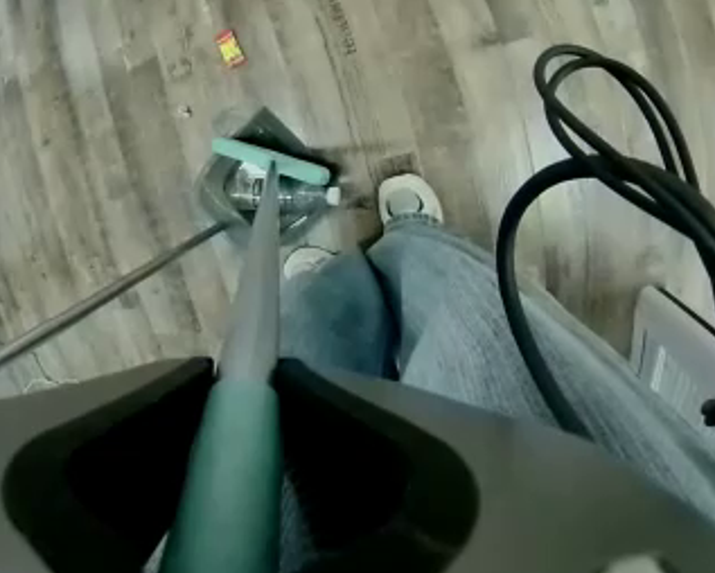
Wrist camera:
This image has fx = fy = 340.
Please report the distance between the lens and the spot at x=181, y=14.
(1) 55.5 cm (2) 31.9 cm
1

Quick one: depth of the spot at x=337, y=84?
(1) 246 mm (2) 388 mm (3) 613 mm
3

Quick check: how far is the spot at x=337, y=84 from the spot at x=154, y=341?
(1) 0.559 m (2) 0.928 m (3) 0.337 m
2

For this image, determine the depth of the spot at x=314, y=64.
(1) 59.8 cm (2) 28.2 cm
1

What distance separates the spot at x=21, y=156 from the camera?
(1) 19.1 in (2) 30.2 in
2

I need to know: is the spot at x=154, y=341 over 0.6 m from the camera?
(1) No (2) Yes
2

